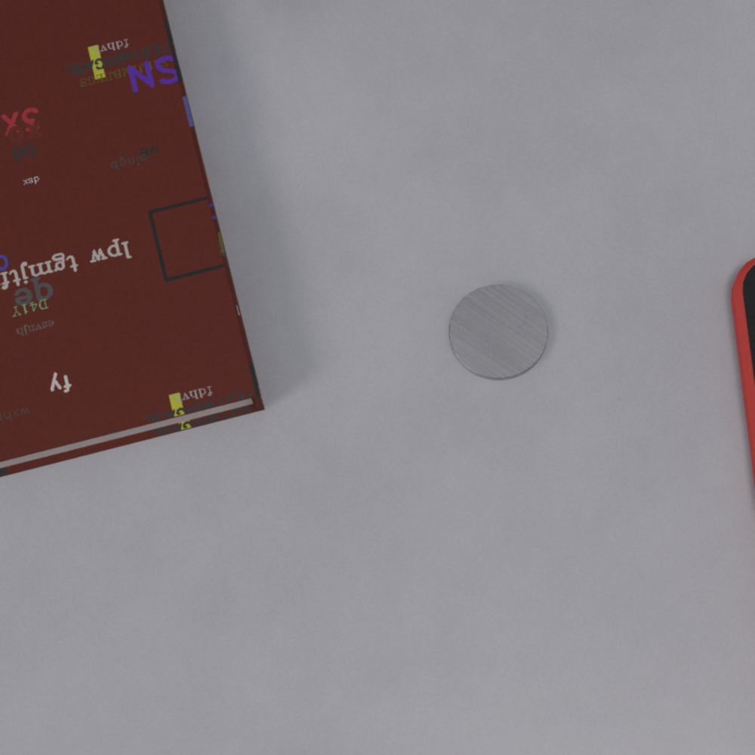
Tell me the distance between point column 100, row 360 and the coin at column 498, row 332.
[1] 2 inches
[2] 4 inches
[2] 4 inches

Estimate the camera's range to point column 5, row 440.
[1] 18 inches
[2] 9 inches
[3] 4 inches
[1] 18 inches

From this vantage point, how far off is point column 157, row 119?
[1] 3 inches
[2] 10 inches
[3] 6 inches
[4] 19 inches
[4] 19 inches

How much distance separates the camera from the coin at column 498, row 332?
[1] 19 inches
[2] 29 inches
[1] 19 inches

